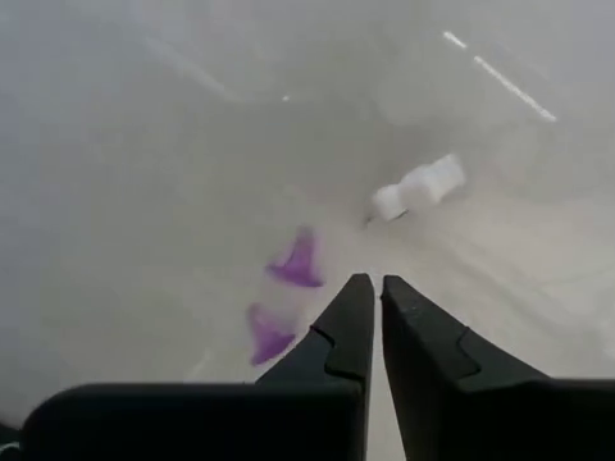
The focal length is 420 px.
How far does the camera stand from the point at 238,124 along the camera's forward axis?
0.16 metres

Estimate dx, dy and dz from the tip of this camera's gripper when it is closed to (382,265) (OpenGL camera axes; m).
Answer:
(0.011, 0.004, -0.067)

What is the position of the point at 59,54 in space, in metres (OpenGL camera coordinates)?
(-0.088, 0.063, -0.156)

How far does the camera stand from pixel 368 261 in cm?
17.4

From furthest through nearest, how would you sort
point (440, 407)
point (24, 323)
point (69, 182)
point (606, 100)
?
point (24, 323) > point (69, 182) > point (606, 100) > point (440, 407)

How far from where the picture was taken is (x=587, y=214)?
0.16 meters

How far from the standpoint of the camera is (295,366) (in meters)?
0.06

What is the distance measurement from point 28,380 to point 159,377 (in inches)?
2.42

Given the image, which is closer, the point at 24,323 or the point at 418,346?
the point at 418,346

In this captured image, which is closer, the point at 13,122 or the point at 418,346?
the point at 418,346

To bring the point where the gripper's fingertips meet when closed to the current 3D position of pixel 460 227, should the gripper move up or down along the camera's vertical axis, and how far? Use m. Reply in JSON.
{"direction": "up", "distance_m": 0.020}

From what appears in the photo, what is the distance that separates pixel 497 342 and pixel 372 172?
9.9cm

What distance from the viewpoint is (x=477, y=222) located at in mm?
165

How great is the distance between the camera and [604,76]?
14.4 cm

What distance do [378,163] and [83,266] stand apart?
13.1cm

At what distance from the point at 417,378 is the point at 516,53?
128 millimetres

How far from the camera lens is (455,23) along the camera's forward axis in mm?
142

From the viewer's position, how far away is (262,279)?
18.0 centimetres

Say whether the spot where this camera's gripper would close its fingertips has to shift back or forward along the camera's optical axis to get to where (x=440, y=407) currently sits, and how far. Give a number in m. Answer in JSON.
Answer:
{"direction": "back", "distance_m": 0.045}

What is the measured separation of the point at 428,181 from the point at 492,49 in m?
0.05

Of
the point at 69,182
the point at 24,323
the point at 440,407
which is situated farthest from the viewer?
the point at 24,323

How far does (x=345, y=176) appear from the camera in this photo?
6.42 inches

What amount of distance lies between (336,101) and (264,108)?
0.088 feet

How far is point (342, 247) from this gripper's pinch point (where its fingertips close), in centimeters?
6.7

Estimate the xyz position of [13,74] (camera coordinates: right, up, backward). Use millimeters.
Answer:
(-106, 56, -160)

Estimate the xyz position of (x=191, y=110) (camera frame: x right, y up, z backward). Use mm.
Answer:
(-43, 45, -159)

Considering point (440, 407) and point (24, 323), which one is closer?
point (440, 407)
